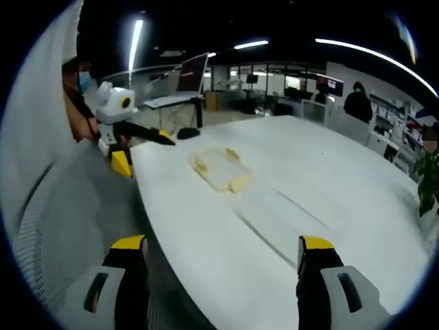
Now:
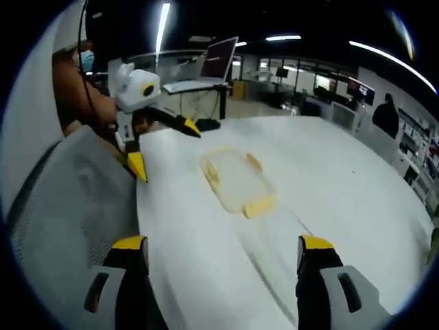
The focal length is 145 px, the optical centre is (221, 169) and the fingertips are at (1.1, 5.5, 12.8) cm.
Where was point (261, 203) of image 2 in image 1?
[243, 182]
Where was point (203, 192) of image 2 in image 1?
[193, 181]
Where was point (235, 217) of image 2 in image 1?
[223, 194]
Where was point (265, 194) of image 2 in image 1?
[245, 176]
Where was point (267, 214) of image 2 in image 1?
[249, 189]
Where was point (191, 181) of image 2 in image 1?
[184, 174]
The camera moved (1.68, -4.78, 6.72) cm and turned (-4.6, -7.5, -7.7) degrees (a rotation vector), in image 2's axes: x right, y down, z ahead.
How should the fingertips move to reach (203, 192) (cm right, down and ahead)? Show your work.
Same point in image 1: (193, 181)
Lens distortion: small
With the camera's turn undone = (193, 181) rotated by (4.6, 7.5, 7.7) degrees = (212, 167)
Shift in y = 167 - 192 = -25 px
Pixels from centre = 167 - 169 = -2 px
Depth = (focal length * move down - pixels from centre * move ahead) / shift = (145 * (-4.78) - (-2) * 6.72) / (-25) = (-693.1 - (-13.44)) / (-25) = -679.66 / (-25) = 27.2 cm
Right of the camera ~ -3.5 cm
Down from the camera ~ 4.5 cm
From the fingertips = (right, down, depth) - fingertips = (-3.5, 4.5, 27.2) - (1.1, 5.5, 12.8) = (-4.6, -1.0, 14.4) cm
Between the fingers? no
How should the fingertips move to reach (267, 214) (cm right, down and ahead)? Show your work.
Same point in image 1: (249, 189)
Lens distortion: too large to triangulate
Estimated depth ~ 22.8 cm
Right of the camera ~ 7.6 cm
Down from the camera ~ 7.7 cm
From the fingertips = (right, down, depth) - fingertips = (7.6, 7.7, 22.8) - (1.1, 5.5, 12.8) = (6.5, 2.2, 10.0) cm
Between the fingers? no
